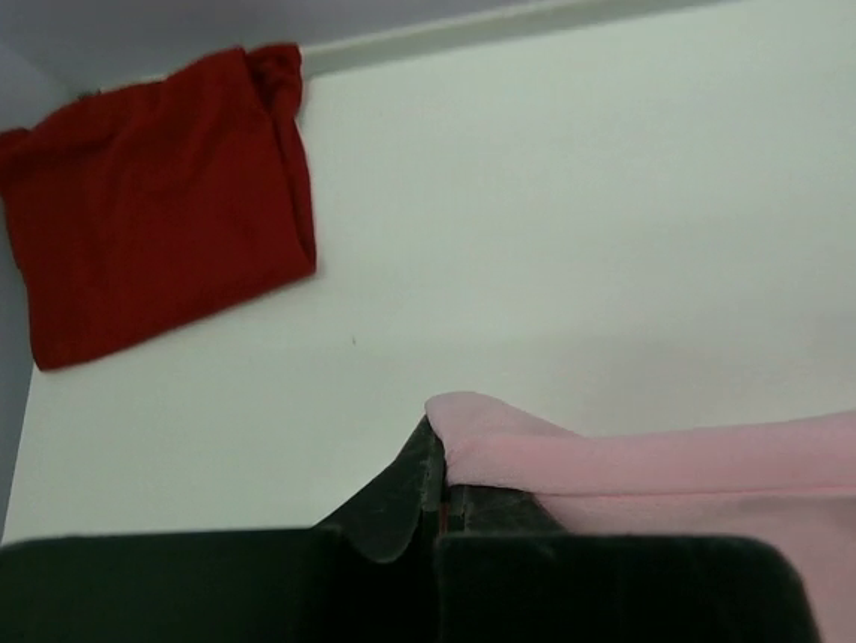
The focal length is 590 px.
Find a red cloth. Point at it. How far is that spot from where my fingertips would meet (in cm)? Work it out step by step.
Where the fingertips would meet: at (459, 431), depth ≈ 14.9 cm
Red cloth: at (157, 198), depth ≈ 45.1 cm
Ahead = object depth − fingertip depth = 45.1 − 14.9 = 30.2 cm
Right of the fingertips ≈ -24.7 cm
Down from the fingertips ≈ -14.8 cm
Total distance = √(ahead² + right² + down²) = √(30.2² + (-24.7)² + (-14.8)²) = 41.7 cm
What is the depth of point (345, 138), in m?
0.47
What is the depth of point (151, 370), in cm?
44.6
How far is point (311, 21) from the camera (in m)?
0.49
